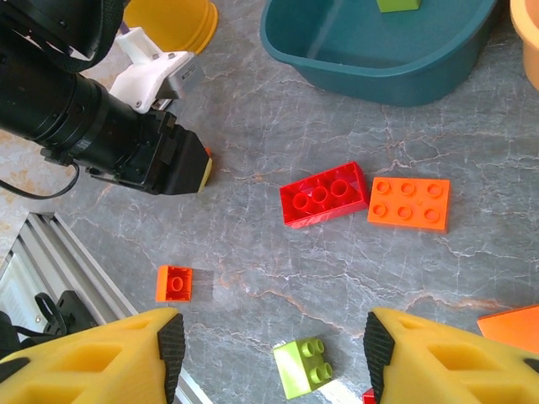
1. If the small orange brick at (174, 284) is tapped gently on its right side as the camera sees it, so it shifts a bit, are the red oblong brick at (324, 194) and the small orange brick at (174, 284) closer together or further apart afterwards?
further apart
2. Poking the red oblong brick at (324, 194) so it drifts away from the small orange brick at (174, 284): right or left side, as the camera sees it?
left
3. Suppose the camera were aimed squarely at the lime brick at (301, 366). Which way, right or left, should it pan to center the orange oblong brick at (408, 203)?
right
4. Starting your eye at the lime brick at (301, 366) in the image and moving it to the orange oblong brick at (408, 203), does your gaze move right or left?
right
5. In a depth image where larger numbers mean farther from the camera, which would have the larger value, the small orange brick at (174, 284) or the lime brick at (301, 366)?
the small orange brick
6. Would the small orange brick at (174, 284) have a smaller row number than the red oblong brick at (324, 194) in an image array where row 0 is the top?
no
